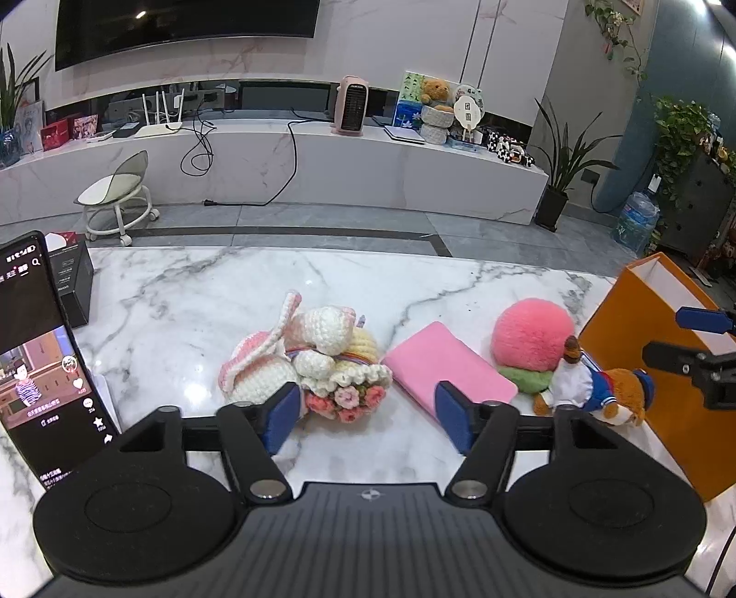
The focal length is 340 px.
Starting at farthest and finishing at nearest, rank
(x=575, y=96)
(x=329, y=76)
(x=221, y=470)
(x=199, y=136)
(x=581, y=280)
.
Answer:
(x=575, y=96), (x=329, y=76), (x=199, y=136), (x=581, y=280), (x=221, y=470)

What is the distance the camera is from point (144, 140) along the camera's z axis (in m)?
1.01

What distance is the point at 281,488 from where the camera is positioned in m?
0.06

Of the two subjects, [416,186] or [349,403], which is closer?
[349,403]

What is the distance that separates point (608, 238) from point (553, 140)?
0.81 m

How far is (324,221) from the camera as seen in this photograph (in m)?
1.28

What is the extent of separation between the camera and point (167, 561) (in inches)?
1.47

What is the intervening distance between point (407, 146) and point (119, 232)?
46.32 inches

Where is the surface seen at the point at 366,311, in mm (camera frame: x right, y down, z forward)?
(-3, 4, 349)

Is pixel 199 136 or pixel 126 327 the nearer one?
pixel 126 327

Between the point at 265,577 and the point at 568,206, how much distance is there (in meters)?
2.42

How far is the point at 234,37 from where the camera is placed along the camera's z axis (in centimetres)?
101.6

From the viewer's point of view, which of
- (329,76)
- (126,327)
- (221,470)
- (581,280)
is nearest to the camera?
(221,470)

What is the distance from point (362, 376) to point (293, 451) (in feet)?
0.26

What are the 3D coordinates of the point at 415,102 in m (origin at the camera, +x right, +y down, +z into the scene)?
(0.205, -0.923, 1.344)

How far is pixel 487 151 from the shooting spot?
151.4cm

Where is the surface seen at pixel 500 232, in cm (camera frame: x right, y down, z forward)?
(61.5, -35.2, 151.6)

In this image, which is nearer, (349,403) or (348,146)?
(349,403)

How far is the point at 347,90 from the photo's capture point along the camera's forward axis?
3.570ft

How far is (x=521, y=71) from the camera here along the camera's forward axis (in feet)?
4.24

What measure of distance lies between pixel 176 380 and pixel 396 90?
5.004ft

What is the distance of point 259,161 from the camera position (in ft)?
3.94

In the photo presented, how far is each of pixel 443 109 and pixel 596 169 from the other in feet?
4.19
